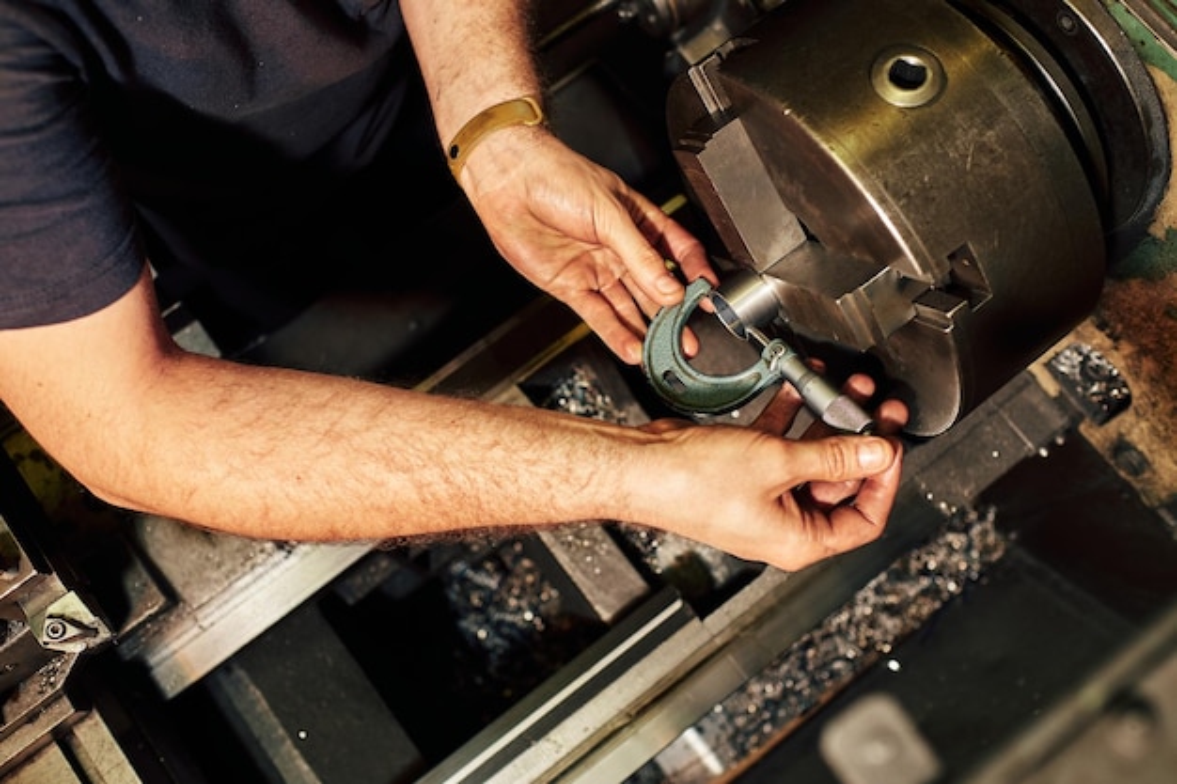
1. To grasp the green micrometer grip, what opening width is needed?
Looks like 2.4 in.
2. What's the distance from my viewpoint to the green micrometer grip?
Looks like 30.2 in.
